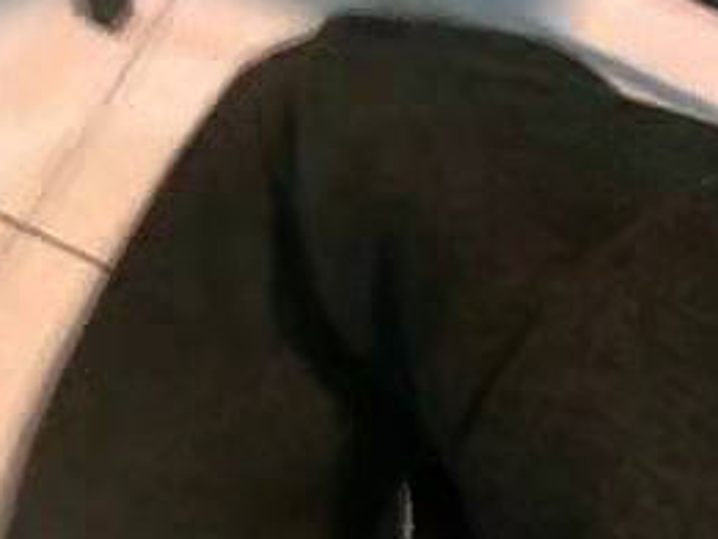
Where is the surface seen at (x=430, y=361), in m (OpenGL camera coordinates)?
(0.006, -0.008, -0.093)

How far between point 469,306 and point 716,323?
27 millimetres

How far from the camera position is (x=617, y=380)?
69 mm

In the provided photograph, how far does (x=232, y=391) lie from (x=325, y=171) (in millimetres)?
32

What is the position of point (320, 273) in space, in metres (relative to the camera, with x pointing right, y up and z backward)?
(-0.004, -0.001, -0.112)

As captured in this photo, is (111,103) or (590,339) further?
(111,103)

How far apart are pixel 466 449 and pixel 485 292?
1.3 centimetres

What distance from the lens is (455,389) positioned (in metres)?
0.087

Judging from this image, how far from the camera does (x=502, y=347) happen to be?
83 millimetres

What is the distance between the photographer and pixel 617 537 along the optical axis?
0.065m

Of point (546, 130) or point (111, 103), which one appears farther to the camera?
point (111, 103)

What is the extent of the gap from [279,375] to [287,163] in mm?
24

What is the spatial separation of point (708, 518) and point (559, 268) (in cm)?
2.1

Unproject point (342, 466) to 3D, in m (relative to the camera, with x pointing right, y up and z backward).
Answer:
(-0.001, -0.019, -0.107)

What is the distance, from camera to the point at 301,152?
0.363 ft

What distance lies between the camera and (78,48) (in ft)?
2.567

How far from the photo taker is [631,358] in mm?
69

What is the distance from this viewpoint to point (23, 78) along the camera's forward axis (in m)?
0.774

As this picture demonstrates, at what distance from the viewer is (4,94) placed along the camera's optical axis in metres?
0.770

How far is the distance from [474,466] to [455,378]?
14 millimetres
